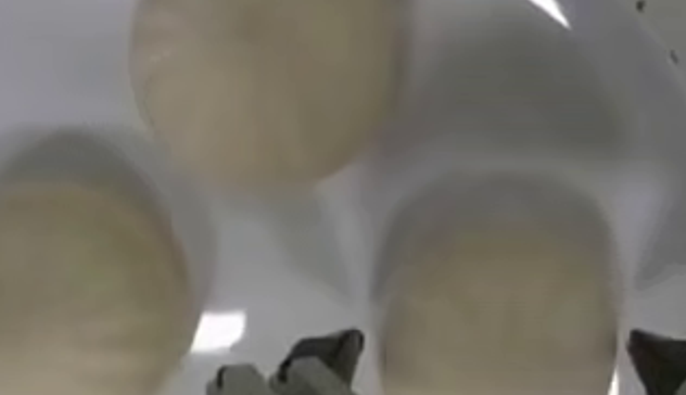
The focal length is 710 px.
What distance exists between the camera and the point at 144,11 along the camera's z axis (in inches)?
9.17

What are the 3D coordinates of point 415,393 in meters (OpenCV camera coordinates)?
(0.027, 0.071, 0.257)

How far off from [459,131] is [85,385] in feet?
0.463

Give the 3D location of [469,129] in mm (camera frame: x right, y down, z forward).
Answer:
(43, -23, 237)

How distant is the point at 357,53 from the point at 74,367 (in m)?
0.130

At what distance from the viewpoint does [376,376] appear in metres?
0.255

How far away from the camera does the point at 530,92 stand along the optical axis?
0.760ft

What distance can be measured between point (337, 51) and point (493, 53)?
51 mm

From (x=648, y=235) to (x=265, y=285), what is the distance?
5.17 inches

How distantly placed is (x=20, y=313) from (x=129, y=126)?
0.210 feet

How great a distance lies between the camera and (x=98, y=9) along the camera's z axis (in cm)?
23.5

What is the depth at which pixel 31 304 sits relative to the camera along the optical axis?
9.13 inches

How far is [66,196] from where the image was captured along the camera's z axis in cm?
24.0

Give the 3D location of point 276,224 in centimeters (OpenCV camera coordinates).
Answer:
(-2.1, 0.9, 24.3)

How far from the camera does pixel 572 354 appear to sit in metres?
0.249

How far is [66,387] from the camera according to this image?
234 millimetres

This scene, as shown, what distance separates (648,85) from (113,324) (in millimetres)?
187

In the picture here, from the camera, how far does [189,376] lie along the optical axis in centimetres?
24.7
